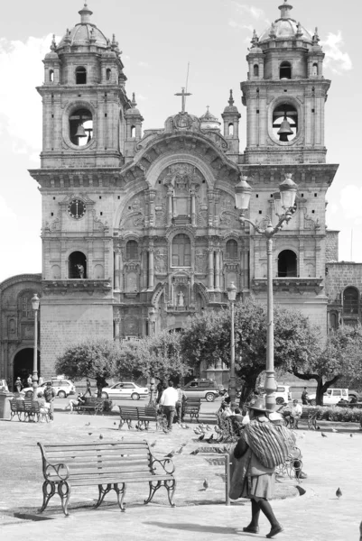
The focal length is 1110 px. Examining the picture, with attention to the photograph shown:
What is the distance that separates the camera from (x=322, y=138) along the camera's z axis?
238 feet

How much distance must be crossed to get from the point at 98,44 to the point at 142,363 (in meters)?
25.8

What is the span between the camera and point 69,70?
74938 mm

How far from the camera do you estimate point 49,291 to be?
239 feet

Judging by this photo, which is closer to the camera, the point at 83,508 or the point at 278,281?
the point at 83,508

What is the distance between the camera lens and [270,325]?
26812 millimetres

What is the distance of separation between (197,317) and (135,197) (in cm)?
1951

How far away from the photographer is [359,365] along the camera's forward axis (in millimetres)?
46344

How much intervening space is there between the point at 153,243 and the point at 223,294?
18.9 feet

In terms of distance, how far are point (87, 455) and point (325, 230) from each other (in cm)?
5695

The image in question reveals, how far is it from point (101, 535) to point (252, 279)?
57973 mm

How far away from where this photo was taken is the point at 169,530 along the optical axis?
15031mm

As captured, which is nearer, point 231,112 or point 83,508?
point 83,508

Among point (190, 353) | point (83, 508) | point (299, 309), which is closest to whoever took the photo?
point (83, 508)

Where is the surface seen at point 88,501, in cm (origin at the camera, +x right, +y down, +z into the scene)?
(-150, 374, 1798)

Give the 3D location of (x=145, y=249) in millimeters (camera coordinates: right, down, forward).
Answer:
(-2353, -1418, 74438)

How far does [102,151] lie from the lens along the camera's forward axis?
243 ft

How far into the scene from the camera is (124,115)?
255 feet

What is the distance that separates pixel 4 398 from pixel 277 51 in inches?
1513

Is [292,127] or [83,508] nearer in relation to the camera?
[83,508]

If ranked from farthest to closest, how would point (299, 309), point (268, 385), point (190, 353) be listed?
point (299, 309)
point (190, 353)
point (268, 385)

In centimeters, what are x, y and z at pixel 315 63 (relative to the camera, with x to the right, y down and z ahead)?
(889, -1370, 7362)

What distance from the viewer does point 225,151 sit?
74688 millimetres
